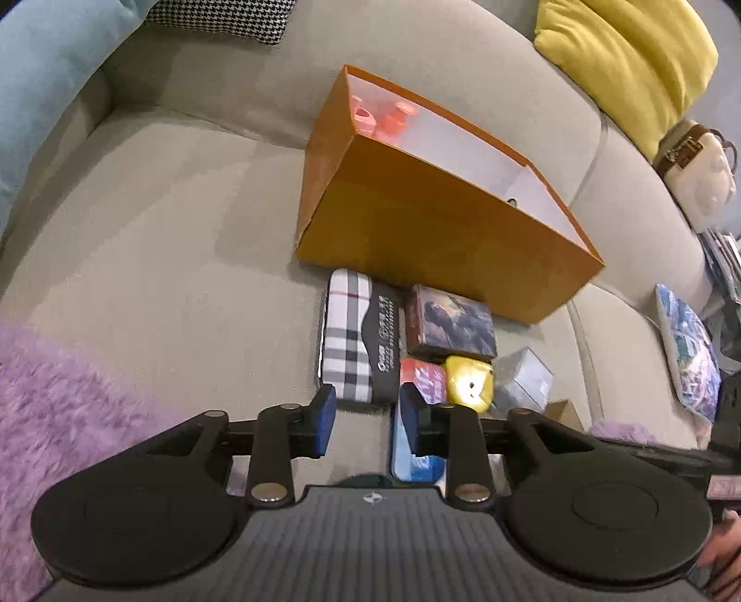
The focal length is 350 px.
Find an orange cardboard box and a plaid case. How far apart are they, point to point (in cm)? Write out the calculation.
Orange cardboard box: pixel (410, 210), depth ≈ 23.3 cm
Plaid case: pixel (359, 360), depth ≈ 23.5 cm
Gap across the image ≈ 10.9 cm
Depth gap = 23.5 − 23.3 = 0.2 cm
Distance = √(gap across the image² + depth gap²) = √(10.9² + 0.2²) = 10.9 cm
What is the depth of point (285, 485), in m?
0.063
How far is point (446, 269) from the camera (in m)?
0.288
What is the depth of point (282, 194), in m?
0.308
